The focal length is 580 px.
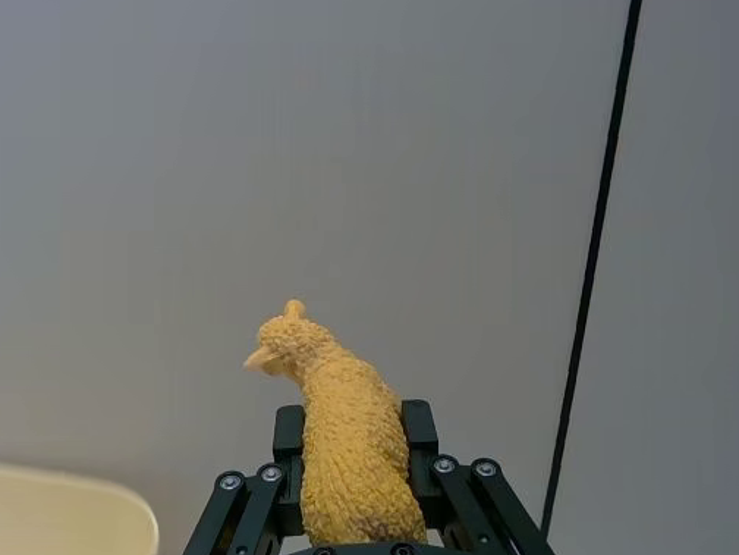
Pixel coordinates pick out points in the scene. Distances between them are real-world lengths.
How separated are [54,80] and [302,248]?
143 mm

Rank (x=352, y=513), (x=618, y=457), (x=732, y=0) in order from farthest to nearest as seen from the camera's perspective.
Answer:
1. (x=618, y=457)
2. (x=732, y=0)
3. (x=352, y=513)

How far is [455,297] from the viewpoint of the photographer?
280mm

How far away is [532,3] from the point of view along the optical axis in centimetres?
24.7

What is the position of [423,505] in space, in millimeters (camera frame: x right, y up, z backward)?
(14, -58, -145)

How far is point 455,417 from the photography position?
0.294m

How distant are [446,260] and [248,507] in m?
0.166

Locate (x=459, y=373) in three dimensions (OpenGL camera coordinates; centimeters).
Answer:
(4.5, -4.8, -28.9)

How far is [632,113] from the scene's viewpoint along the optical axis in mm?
253

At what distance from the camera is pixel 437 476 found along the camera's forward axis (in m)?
0.146

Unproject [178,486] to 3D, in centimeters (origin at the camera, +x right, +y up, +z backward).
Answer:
(-10.9, -12.0, -31.9)

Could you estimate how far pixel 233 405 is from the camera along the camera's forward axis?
0.305 metres

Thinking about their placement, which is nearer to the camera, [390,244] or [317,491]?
[317,491]

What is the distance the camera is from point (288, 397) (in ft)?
0.987

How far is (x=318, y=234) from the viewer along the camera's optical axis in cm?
27.9

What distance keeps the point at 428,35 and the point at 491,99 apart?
38 millimetres

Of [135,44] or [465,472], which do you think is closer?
[465,472]

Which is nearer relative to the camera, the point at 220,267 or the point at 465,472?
the point at 465,472

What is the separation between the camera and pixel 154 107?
271mm

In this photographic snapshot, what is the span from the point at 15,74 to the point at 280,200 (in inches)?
5.58

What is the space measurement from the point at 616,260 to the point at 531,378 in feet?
0.225

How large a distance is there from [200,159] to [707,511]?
0.309 meters

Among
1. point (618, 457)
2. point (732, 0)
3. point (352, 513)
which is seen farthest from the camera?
point (618, 457)
